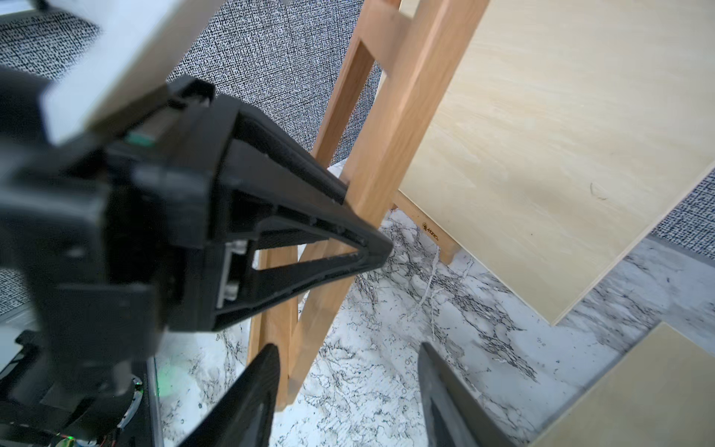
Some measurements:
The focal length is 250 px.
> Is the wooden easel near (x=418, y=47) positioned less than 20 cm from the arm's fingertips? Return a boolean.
True
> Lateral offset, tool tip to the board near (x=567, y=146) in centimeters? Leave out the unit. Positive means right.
+23.2
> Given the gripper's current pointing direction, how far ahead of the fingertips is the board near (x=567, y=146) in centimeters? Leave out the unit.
21.0
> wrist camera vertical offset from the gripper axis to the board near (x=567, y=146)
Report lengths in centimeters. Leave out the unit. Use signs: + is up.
+3.1
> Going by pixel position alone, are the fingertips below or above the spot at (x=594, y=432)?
Above
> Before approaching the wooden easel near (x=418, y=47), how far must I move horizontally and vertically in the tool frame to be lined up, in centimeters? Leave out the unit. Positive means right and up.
+2.0, +9.7
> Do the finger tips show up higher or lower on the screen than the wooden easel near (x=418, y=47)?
Lower
